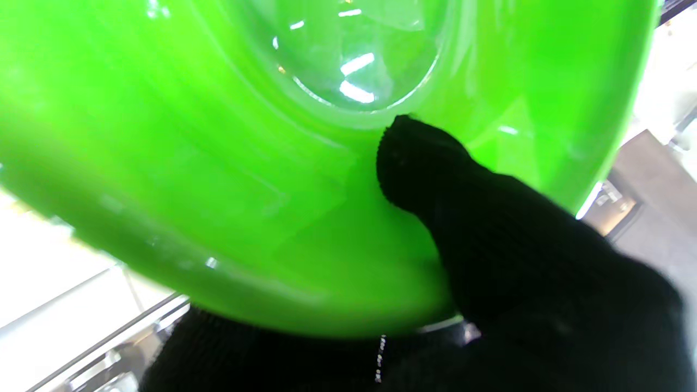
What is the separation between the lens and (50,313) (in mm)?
476

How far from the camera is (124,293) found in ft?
1.676

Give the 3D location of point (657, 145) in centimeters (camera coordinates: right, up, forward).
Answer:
(91.7, 14.3, 83.7)

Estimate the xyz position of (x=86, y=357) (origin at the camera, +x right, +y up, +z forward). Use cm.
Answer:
(-41.7, -26.9, 48.6)

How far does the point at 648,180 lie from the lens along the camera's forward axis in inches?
32.61

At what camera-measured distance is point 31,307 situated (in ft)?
1.433

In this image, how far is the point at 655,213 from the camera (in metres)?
0.815

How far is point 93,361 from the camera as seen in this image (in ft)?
1.612

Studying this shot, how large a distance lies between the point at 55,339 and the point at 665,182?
146.2 centimetres

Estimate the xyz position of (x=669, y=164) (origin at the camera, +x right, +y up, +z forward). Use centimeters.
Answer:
(94.8, 9.0, 83.3)

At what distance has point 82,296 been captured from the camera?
1.613 feet

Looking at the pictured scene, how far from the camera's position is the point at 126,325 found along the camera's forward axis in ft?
1.676

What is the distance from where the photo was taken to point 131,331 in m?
0.513
